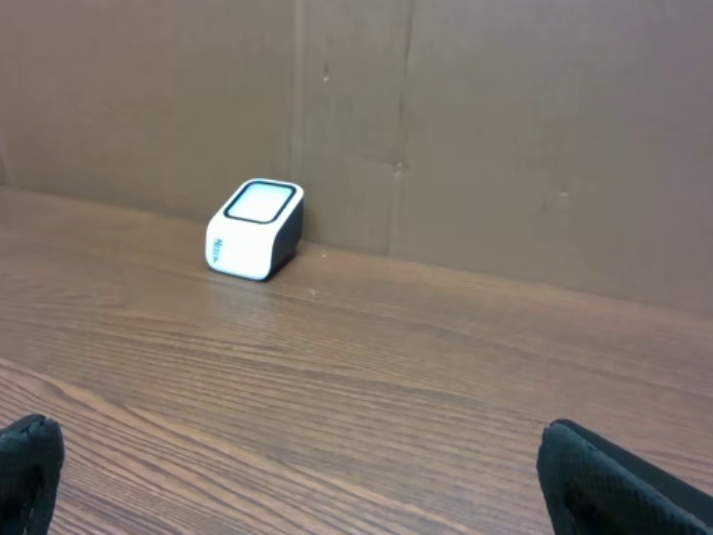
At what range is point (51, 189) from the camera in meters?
0.846

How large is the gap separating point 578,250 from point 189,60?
0.560m

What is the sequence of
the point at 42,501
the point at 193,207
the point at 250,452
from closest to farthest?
1. the point at 42,501
2. the point at 250,452
3. the point at 193,207

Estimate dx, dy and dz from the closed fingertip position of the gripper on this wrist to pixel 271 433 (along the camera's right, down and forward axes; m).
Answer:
(-0.053, 0.086, 0.251)

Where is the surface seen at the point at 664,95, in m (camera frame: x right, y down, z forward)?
(0.300, -0.168, 0.497)

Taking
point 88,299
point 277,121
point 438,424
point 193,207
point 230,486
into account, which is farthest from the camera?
point 193,207

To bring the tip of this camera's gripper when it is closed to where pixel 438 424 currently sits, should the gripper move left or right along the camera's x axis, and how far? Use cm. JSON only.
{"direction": "right", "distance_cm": 7.0}

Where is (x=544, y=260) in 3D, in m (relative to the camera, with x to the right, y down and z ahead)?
(0.221, -0.008, 0.595)

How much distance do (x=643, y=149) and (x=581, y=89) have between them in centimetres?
8.8

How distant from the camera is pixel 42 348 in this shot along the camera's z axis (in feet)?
1.341

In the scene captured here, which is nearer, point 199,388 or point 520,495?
point 520,495

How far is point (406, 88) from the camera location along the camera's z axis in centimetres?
57.1

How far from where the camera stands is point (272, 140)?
652 mm

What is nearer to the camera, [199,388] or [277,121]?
[199,388]

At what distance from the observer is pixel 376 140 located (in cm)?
60.5

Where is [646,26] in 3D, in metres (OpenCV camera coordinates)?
(0.274, -0.229, 0.480)

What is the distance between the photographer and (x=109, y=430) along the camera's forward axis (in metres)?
0.332

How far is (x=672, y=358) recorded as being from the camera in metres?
0.480

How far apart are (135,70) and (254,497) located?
64.1cm

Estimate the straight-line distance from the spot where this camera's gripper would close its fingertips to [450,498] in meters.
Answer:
0.253

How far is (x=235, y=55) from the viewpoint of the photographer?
0.623 m

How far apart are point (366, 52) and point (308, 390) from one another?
15.68 inches

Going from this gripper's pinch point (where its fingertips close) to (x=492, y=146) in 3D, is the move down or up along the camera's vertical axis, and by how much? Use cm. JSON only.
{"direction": "up", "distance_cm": 17.3}

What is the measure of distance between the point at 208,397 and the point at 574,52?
1.585 feet

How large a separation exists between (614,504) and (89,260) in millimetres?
626

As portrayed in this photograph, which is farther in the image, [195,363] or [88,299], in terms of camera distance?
[88,299]

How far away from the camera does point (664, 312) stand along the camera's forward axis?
56.4 centimetres
